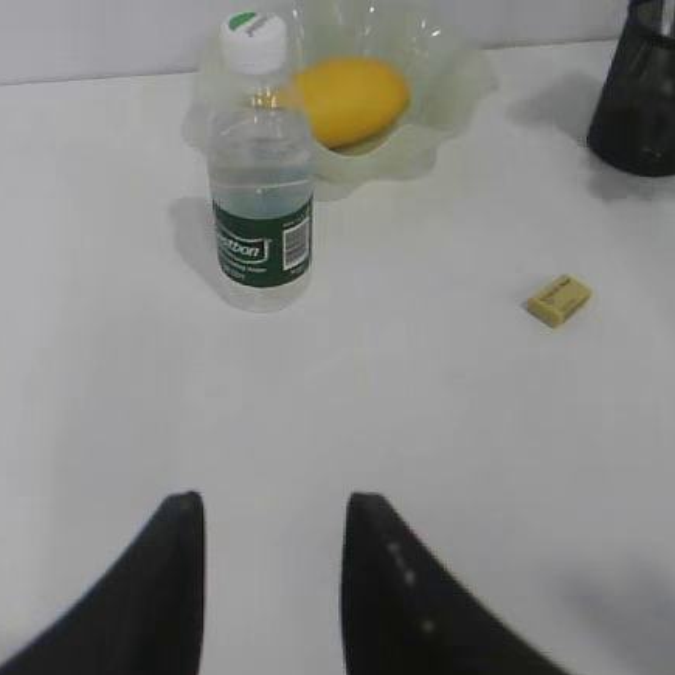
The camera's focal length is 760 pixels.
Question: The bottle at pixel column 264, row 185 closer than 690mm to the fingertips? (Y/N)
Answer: Y

